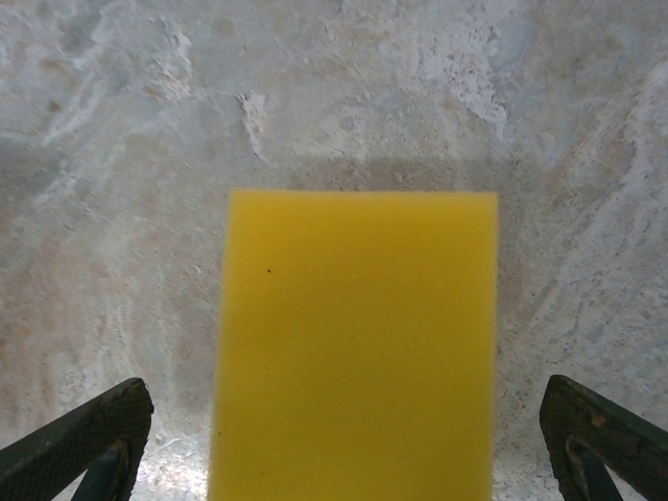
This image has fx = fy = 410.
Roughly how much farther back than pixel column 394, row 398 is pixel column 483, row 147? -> 0.033 metres
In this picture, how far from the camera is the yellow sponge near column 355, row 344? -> 0.099 metres
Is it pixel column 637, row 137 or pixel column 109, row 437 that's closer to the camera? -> Pixel column 109, row 437
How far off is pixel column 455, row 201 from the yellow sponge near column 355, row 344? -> 0.043 metres
